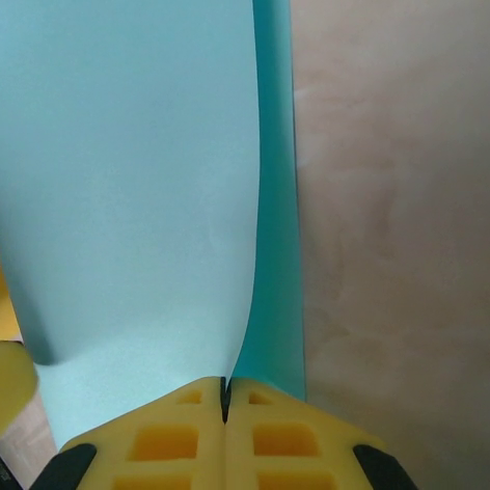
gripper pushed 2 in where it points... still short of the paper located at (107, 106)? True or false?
False

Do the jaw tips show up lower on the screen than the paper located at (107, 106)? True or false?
True

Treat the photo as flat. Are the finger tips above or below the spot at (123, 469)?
Above

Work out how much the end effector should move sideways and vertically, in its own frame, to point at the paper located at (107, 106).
Left 2.7 cm and up 6.1 cm

